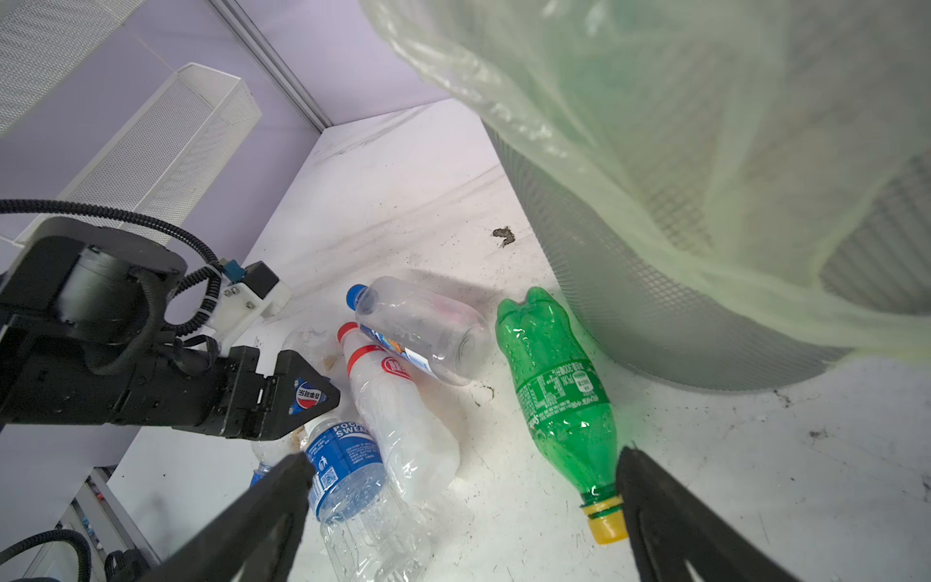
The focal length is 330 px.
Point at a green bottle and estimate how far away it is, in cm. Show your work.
Position in the image: (558, 393)
Edges: (530, 433), (608, 400)
Apparent size = sqrt((608 - 530)**2 + (433 - 400)**2) = 85 px
Physical size ~ 5.6 cm
Depth = focal length * physical size / apparent size = 330 * 5.6 / 85 = 21.7 cm
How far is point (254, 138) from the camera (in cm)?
64.9
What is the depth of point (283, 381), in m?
0.27
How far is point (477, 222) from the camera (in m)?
0.41
